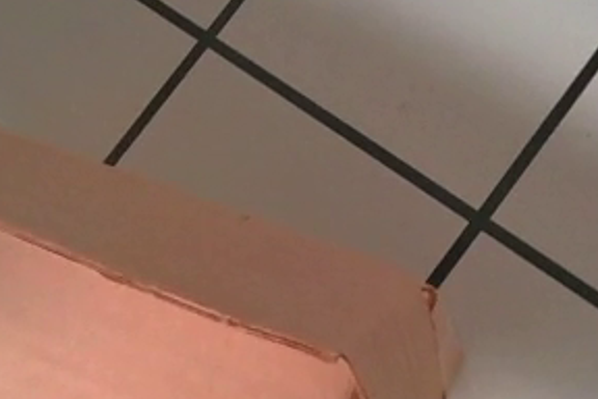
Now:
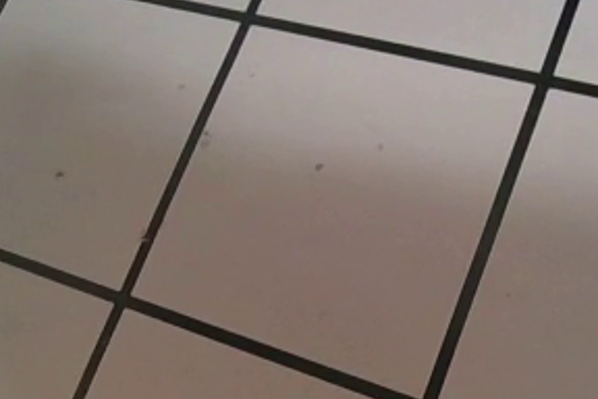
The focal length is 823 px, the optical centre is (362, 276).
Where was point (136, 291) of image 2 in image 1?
[222, 35]
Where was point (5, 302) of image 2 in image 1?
[86, 10]
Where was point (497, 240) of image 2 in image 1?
[593, 81]
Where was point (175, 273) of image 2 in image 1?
[265, 27]
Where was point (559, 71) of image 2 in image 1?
out of view
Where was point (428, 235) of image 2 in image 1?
[527, 58]
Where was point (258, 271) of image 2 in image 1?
[350, 47]
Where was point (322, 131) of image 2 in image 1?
out of view
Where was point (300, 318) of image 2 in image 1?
[379, 104]
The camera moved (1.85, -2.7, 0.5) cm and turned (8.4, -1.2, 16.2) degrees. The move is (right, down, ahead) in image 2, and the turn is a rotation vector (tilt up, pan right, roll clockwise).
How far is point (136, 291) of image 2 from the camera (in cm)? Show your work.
Same point in image 1: (222, 35)
Lens distortion: small
With the camera's turn undone = (222, 35) rotated by (-8.4, 1.2, -16.2) degrees = (200, 205)
Shift in y = 205 − 291 = -86 px
Pixels from centre = 205 − 276 = -71 px
Depth = (focal length × move down − pixels from centre × move ahead) ÷ shift = (823 × (-2.7) − (-71) × 0.5) ÷ (-86) = (-2222.1 − (-35.5)) ÷ (-86) = -2186.6 ÷ (-86) = 25.4 cm
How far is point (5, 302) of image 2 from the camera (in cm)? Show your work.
Same point in image 1: (86, 10)
Lens distortion: small
With the camera's turn undone = (86, 10) rotated by (-8.4, 1.2, -16.2) degrees = (68, 219)
Shift in y = 219 − 302 = -83 px
Pixels from centre = 219 − 276 = -57 px
Depth = (focal length × move down − pixels from centre × move ahead) ÷ shift = (823 × (-2.7) − (-57) × 0.5) ÷ (-83) = (-2222.1 − (-28.5)) ÷ (-83) = -2193.6 ÷ (-83) = 26.4 cm
